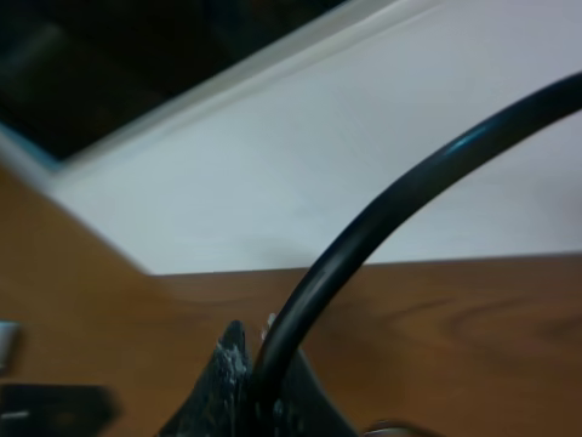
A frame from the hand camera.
Give the depth of the spot at (519,213) relative to the camera. In inches, please. Just the number.
=> 19.3
Say the depth of the spot at (163,205). In inches, please. Just the number.
=> 29.9
How far does the spot at (537,141) sit from the spot at (113,312)? In inches, please. Just the number.
=> 37.6
Estimate the distance between the camera and the spot at (113,312). In inches, please. Just the number.
=> 38.4
How far back from the lens is the spot at (212,384)? In inches, please. Just the number.
=> 2.7
Straight-line distance, the spot at (212,384) to the spot at (519,213)? In inches, please. Just the number.
=> 20.0
Find the real distance, not the image one, between the spot at (211,209) and the spot at (252,261). In inches, please. Just the number.
=> 6.1
